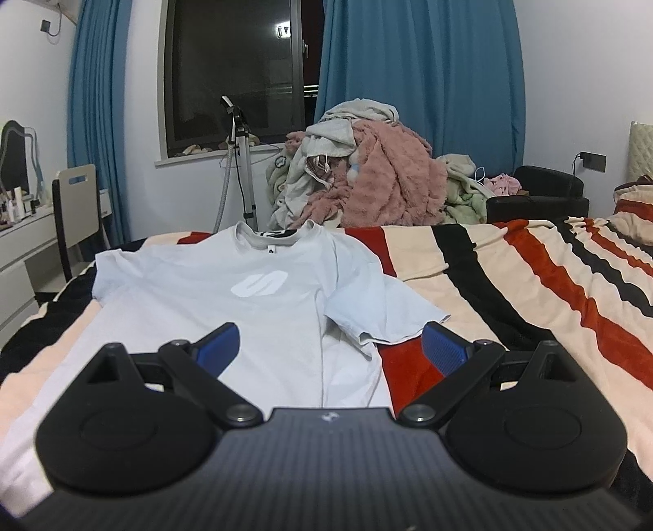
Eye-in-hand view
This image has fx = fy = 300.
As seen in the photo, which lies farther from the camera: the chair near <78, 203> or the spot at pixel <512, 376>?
Checking the chair near <78, 203> against the spot at pixel <512, 376>, the farther from the camera turns out to be the chair near <78, 203>.

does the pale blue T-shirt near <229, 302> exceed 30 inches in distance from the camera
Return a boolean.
false

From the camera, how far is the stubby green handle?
I don't see any stubby green handle in this image.

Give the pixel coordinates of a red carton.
There isn't a red carton in this view.

